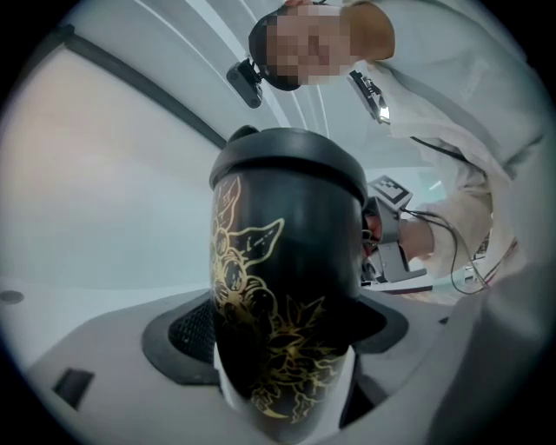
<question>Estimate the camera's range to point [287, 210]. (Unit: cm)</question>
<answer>8.4</answer>
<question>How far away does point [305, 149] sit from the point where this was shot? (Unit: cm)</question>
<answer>8.6</answer>
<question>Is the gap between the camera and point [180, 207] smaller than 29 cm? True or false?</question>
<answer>false</answer>
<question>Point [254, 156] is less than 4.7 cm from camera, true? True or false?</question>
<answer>false</answer>
